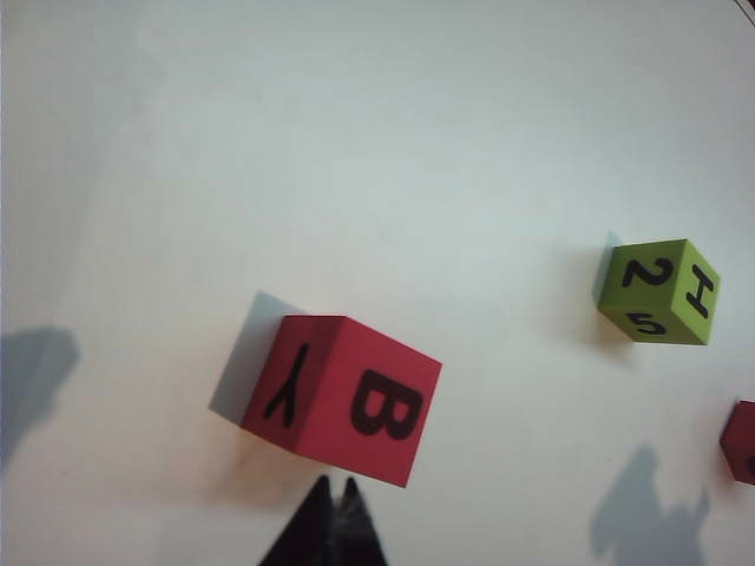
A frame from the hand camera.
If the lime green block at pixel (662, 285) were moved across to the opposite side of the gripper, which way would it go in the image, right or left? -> left
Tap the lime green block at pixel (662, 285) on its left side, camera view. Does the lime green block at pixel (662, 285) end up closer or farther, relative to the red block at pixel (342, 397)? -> farther
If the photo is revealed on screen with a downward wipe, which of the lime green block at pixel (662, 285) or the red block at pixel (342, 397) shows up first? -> the lime green block
